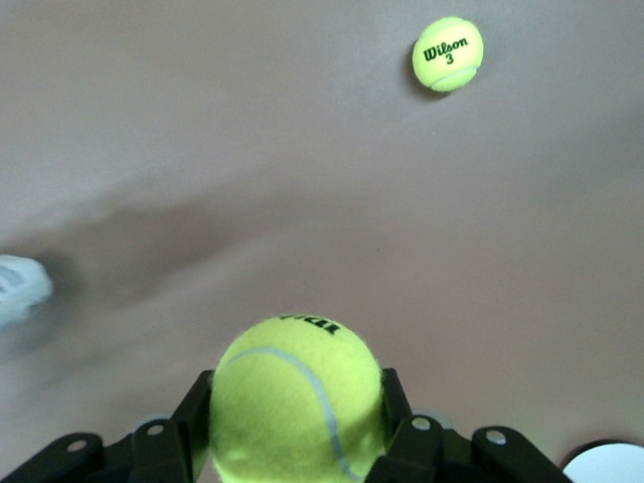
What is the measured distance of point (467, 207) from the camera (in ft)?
1.544

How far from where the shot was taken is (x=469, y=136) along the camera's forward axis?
1.470 feet

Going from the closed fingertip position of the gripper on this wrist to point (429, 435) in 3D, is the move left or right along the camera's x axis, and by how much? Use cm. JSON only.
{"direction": "right", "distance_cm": 4.0}

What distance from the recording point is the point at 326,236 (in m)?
0.493

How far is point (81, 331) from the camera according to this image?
556 mm

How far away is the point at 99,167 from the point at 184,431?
1.532 feet

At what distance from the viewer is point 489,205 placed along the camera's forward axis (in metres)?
0.468

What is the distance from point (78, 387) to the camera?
1.916ft

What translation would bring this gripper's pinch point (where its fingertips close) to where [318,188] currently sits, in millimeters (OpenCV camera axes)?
(4, -126, 313)

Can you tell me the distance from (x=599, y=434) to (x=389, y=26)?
61.3 cm

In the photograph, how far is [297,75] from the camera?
442mm

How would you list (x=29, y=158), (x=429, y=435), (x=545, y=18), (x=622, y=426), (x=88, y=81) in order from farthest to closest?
(x=622, y=426), (x=29, y=158), (x=88, y=81), (x=545, y=18), (x=429, y=435)

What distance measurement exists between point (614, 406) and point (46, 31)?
865mm

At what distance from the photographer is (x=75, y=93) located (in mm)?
463

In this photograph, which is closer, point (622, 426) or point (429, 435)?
point (429, 435)

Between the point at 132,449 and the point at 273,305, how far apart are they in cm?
42.1

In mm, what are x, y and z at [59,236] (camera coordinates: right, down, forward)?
(-354, -8, 517)

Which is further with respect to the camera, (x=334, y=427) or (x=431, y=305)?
(x=431, y=305)

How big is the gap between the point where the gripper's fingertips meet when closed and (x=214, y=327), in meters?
0.405

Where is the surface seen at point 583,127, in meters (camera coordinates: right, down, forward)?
(0.293, -0.131, 0.436)

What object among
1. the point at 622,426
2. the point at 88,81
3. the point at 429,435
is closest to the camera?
the point at 429,435

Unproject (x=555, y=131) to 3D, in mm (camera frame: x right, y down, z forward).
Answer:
(264, -127, 439)

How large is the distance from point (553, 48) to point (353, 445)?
47.0 cm

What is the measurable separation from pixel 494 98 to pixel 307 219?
257mm

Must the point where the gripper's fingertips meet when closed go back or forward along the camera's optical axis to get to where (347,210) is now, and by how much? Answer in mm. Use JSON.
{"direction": "forward", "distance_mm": 318}

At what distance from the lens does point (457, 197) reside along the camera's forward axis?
1.536 feet

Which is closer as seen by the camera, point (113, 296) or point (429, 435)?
point (429, 435)
